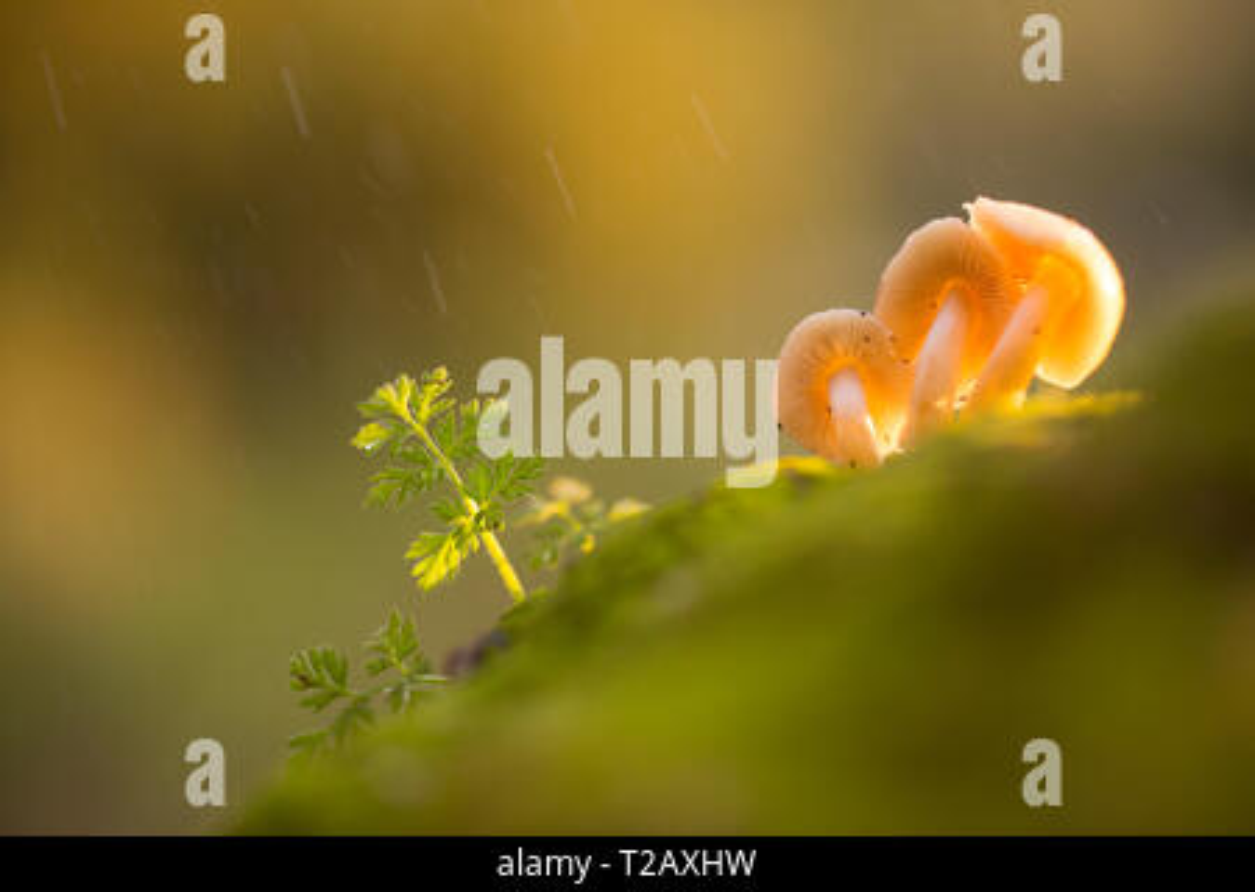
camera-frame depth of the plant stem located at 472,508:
19.5 centimeters
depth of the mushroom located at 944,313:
21.1 centimeters
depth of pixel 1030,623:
11.8 centimeters
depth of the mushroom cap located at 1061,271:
19.8 centimeters
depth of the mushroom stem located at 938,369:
20.5 centimeters
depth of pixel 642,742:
11.6 centimeters
